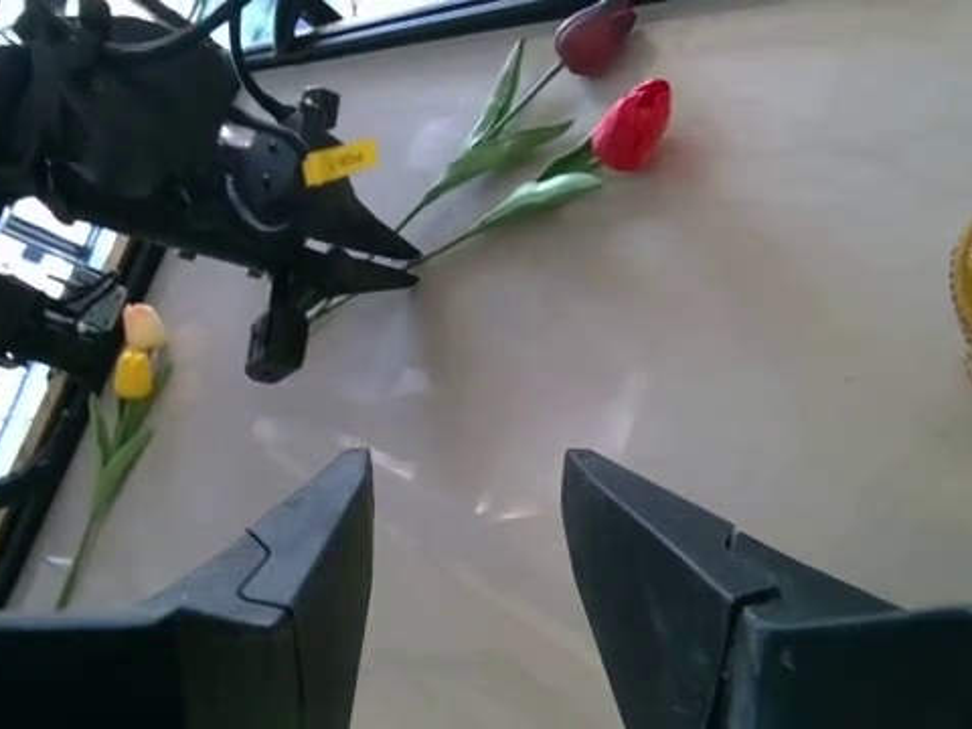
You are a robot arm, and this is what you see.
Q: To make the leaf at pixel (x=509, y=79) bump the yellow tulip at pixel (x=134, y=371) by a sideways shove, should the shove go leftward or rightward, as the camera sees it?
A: leftward
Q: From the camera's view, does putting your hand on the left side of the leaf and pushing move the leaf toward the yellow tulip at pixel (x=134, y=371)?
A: no
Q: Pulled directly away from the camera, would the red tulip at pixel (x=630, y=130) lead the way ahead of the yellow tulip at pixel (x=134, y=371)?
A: no
